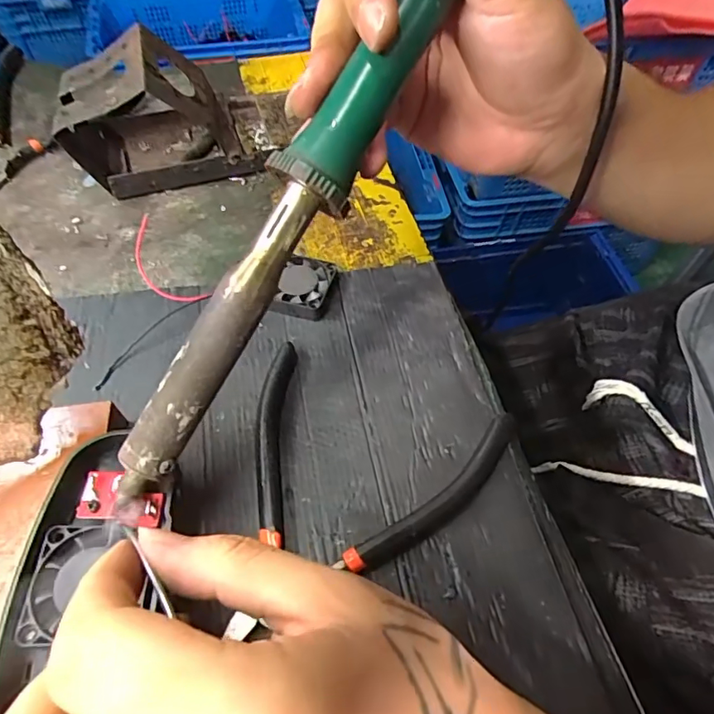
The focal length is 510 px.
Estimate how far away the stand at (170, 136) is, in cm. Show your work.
Edges: (132, 25), (249, 175)
True size ≈ 13.2 cm
Size in the image = sqrt((249 - 132)^2 + (175 - 25)^2) = 190 px
Depth = focal length * true size / size in the image = 510 * 13.2 / 190 = 35.4 cm
